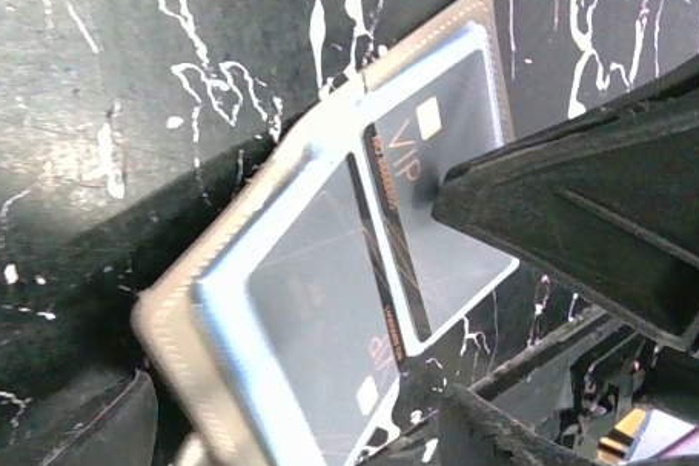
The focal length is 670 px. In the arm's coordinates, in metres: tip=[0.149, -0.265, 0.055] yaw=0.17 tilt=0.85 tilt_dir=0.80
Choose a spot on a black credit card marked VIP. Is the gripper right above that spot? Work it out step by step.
Black credit card marked VIP: at (392, 154)
Where the gripper would land: (233, 362)
Error right in the image ≈ 0.068 m
Error up in the image ≈ 0.041 m
Image right, in the arm's axes = (cos(yaw), sin(yaw)) = (cos(0.17), sin(0.17)) = (0.986, 0.169)
Image up, in the arm's axes = (-sin(yaw), cos(yaw)) = (-0.169, 0.986)
Move = error right * image right + error up * image up = 0.068 * (0.986, 0.169) + 0.041 * (-0.169, 0.986) = (0.060, 0.052) m
Goal = tip + move = (0.149, -0.265) + (0.060, 0.052) = (0.209, -0.213) m
Distance to move = sqrt(0.060^2 + 0.052^2) = 0.079 m
Lined up (within 0.02 m)? 0.079 >= 0.02, so no
